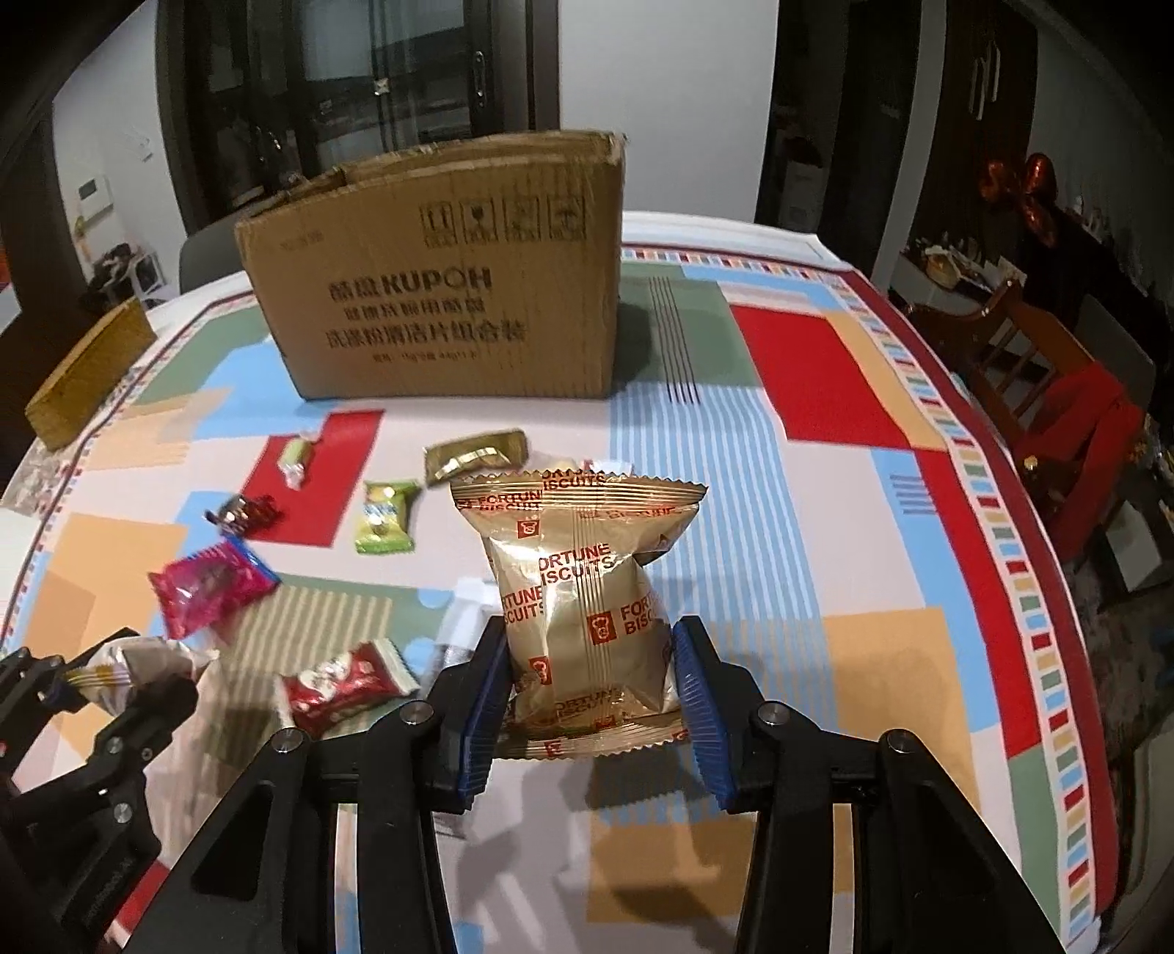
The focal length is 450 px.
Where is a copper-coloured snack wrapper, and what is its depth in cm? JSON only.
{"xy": [507, 448], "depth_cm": 24.1}
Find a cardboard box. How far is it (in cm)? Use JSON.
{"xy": [454, 266], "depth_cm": 20.3}
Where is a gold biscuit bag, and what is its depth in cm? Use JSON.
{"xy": [572, 541], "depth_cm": 10.5}
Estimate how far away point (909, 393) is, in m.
0.30
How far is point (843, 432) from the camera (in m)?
0.26
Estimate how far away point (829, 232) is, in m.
2.53
